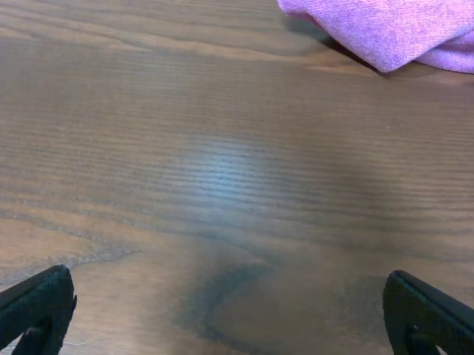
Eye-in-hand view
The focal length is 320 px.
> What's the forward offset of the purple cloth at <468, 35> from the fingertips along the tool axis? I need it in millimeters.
210 mm
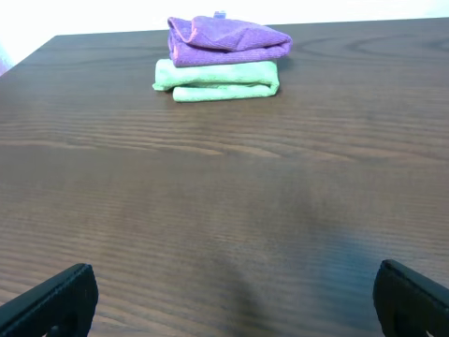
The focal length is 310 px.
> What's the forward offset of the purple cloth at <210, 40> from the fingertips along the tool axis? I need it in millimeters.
326 mm
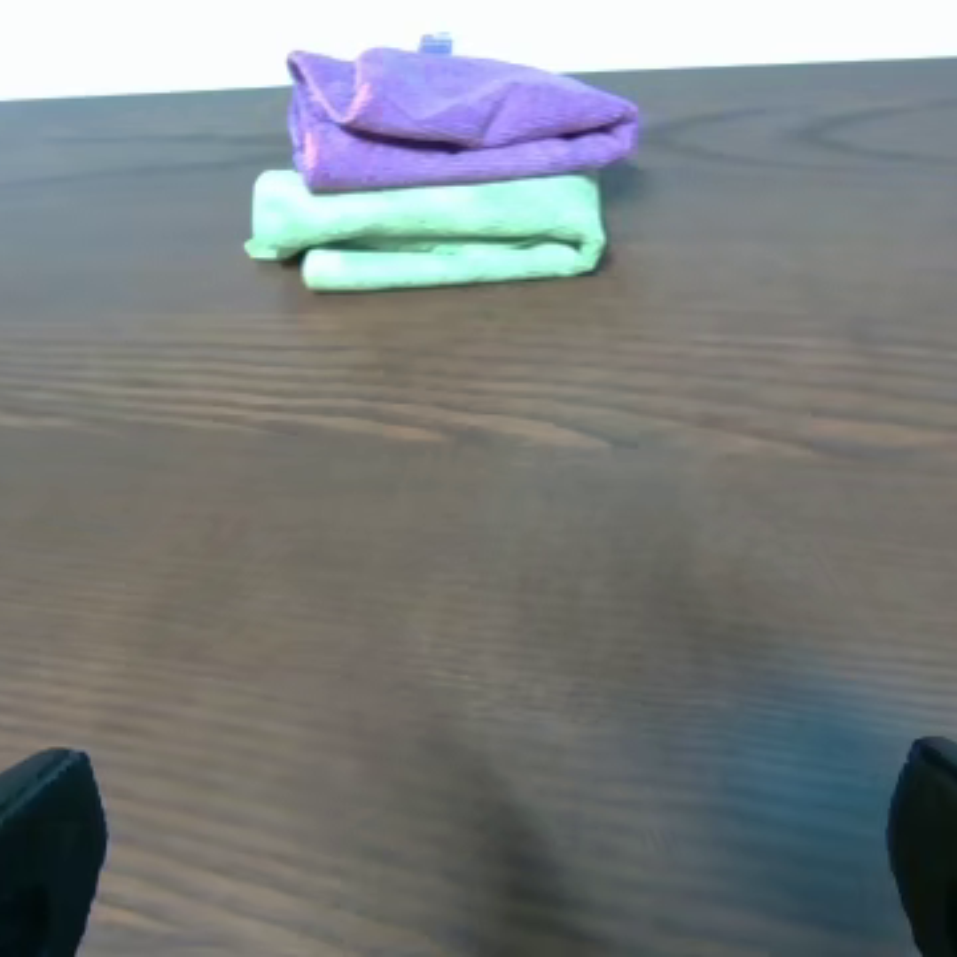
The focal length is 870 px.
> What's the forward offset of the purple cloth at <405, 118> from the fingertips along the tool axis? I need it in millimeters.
326 mm
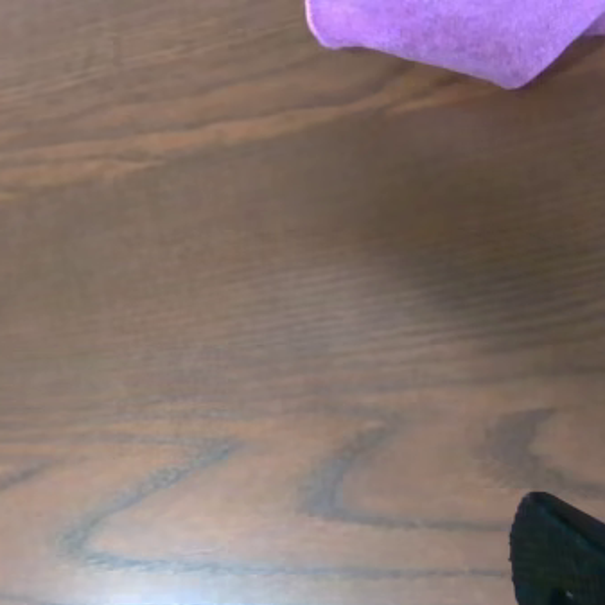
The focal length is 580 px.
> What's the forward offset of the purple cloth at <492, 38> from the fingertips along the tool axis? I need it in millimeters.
251 mm
